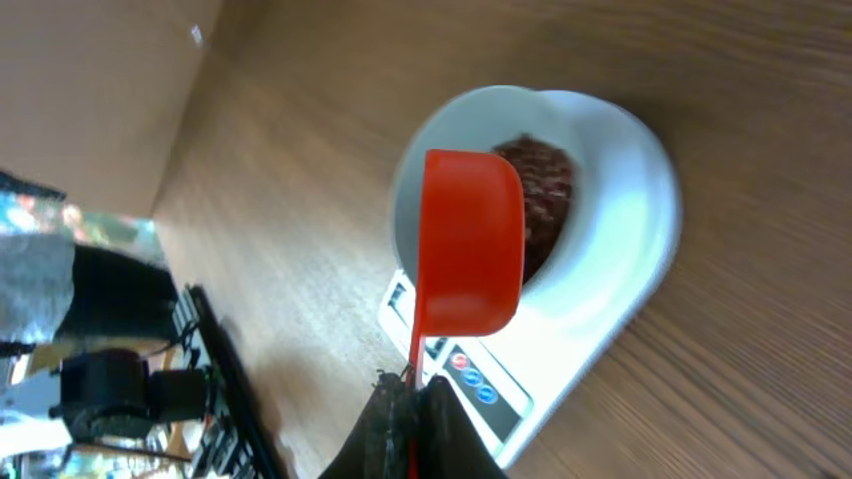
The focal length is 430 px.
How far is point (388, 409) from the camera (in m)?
0.07
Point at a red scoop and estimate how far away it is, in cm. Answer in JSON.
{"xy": [469, 253], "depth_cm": 10.1}
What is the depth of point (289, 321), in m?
0.48
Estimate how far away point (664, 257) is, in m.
0.22
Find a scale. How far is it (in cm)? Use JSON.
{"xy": [486, 386], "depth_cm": 27.7}
